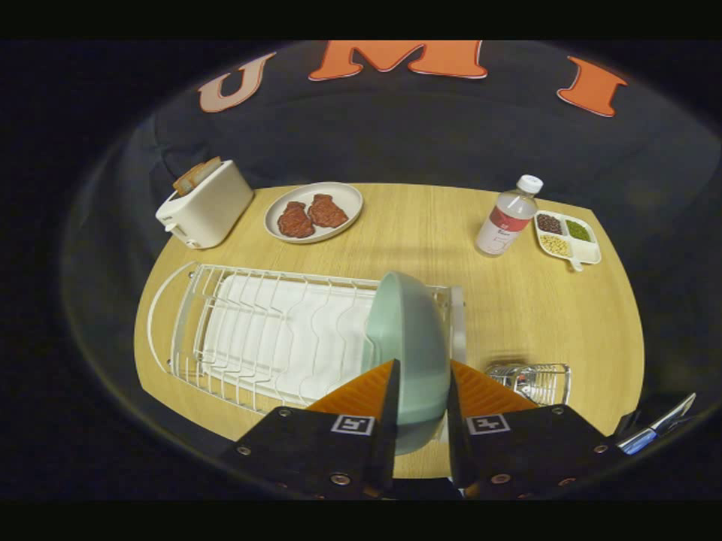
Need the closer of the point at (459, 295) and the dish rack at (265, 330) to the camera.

The point at (459, 295)

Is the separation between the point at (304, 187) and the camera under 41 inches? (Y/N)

Y

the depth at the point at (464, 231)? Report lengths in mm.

~398 millimetres

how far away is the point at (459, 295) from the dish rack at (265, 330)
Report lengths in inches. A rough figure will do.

~11 inches

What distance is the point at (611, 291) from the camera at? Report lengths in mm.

~286 millimetres

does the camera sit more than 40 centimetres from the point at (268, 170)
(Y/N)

Y

